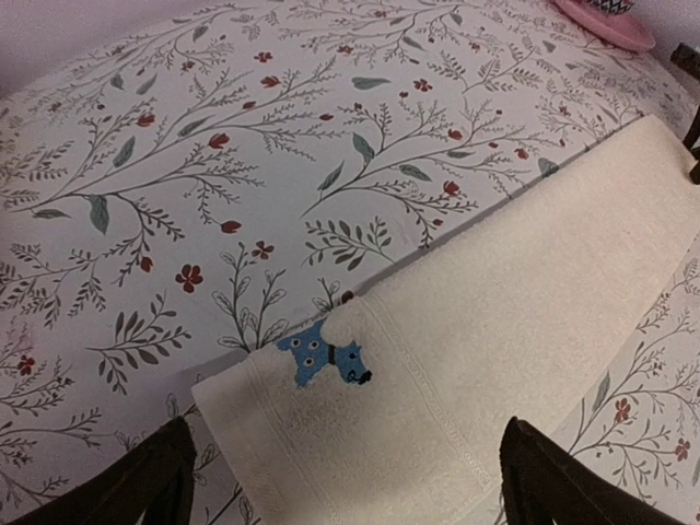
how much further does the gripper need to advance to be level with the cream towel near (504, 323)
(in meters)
0.100 meters
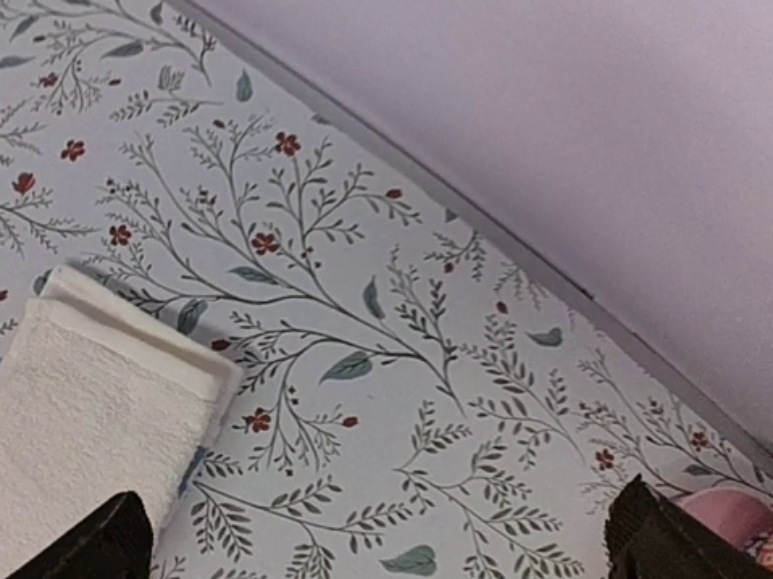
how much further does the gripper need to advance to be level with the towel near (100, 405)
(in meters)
0.136 meters
